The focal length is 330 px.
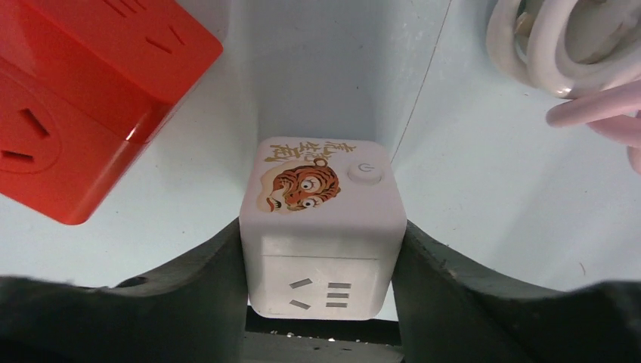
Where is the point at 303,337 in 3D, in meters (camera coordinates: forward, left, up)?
(0.245, 0.015, -0.117)

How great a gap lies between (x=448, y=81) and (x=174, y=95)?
10.7cm

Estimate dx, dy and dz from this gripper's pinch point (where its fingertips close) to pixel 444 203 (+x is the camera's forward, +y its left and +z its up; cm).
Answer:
(2.5, -6.5, 0.6)

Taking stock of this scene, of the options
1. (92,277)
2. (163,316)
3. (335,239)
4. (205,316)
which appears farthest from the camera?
(92,277)

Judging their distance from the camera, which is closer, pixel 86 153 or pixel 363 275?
pixel 86 153

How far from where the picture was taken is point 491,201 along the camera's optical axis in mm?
174

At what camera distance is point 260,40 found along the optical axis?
126mm

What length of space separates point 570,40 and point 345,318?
0.123 metres

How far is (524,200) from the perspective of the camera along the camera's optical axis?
6.82 inches

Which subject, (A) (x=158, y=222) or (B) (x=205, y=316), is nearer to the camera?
(B) (x=205, y=316)

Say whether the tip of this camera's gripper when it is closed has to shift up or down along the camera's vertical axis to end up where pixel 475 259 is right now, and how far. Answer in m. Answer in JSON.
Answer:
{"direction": "down", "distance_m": 0.030}

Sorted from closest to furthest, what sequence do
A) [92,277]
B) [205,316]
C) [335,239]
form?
1. [205,316]
2. [335,239]
3. [92,277]

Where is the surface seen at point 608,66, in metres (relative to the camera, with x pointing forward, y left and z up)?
(0.092, -0.082, 0.033)

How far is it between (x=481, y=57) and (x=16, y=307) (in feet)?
0.494

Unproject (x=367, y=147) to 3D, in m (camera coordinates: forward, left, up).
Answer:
(0.138, -0.019, 0.015)

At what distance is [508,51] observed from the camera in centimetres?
11.2

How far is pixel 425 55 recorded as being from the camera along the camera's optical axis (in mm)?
130

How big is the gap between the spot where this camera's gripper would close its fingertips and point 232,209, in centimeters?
5.6

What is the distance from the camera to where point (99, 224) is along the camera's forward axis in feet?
0.600

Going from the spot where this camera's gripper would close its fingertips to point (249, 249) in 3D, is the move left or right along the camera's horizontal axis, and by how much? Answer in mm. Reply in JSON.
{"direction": "left", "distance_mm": 24}

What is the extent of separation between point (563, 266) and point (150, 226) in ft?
0.832

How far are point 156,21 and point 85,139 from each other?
0.042 m

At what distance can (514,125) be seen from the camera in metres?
0.148

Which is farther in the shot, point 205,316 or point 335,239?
point 335,239

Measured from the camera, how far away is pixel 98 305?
0.045 m

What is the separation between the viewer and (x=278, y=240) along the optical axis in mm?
105
